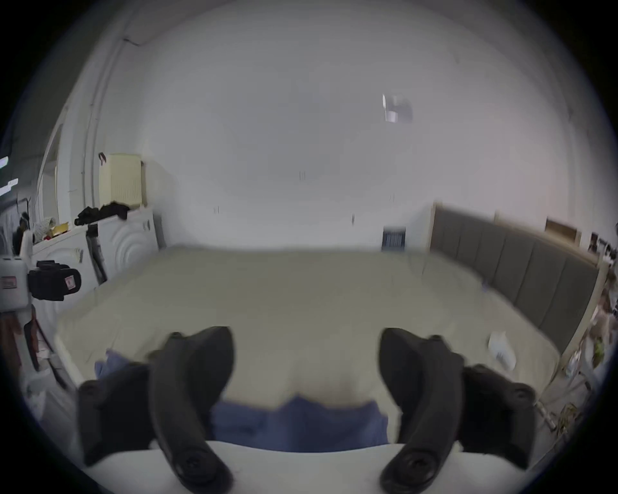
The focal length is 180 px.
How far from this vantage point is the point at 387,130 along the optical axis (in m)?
1.010

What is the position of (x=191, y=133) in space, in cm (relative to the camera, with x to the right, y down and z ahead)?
(-92.5, -89.1, 105.9)

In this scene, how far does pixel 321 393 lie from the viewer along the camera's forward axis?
1.007 ft

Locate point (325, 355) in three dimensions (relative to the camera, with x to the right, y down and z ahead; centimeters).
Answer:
(4.1, 27.4, 41.0)

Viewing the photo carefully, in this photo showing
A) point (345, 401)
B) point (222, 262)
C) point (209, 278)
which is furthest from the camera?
point (222, 262)

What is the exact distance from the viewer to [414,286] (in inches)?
28.26

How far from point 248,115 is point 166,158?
0.793m

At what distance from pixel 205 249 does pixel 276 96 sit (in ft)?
3.958

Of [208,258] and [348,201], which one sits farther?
[348,201]

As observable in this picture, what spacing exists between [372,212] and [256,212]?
2.601 feet

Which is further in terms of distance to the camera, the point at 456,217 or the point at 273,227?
the point at 273,227

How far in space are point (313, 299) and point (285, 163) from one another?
0.890 metres

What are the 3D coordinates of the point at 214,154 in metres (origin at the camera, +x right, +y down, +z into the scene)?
(-0.690, -0.679, 1.109)

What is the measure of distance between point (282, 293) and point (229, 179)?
0.927 meters

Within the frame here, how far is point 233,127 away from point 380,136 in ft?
3.344

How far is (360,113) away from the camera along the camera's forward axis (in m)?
0.989

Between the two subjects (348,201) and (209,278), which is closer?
(209,278)

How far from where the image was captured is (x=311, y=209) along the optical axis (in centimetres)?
119.3

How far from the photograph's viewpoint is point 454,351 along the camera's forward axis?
0.354 meters

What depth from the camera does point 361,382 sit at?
1.069 feet

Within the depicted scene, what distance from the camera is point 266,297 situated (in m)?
0.663

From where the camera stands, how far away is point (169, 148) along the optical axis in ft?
3.568

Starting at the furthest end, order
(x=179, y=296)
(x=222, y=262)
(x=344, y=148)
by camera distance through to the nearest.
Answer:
(x=344, y=148) > (x=222, y=262) > (x=179, y=296)
